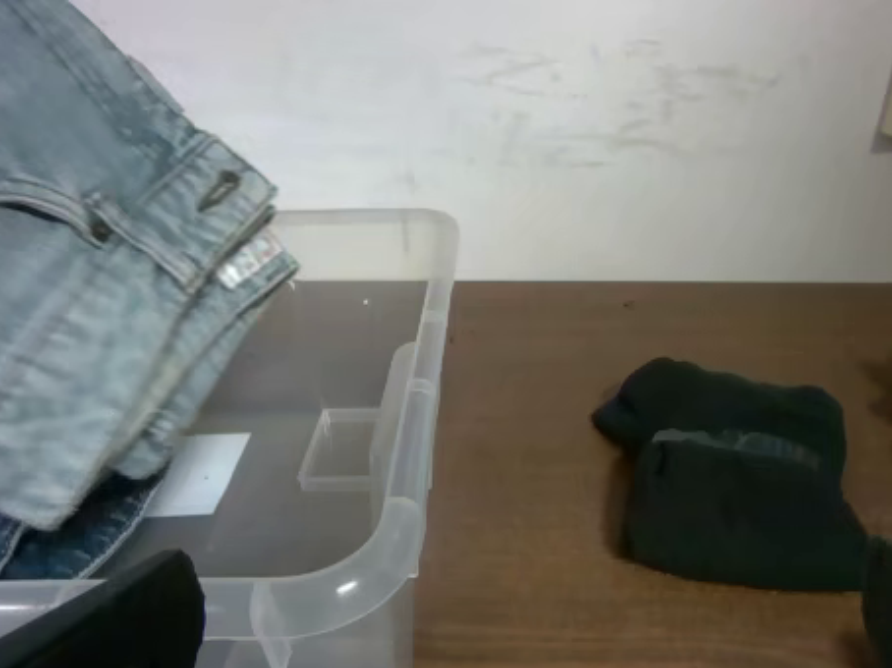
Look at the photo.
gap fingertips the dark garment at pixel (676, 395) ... 312 mm.
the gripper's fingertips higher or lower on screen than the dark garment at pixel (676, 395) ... Lower.
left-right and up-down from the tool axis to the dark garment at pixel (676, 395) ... 104 mm to the right, then 115 mm down.
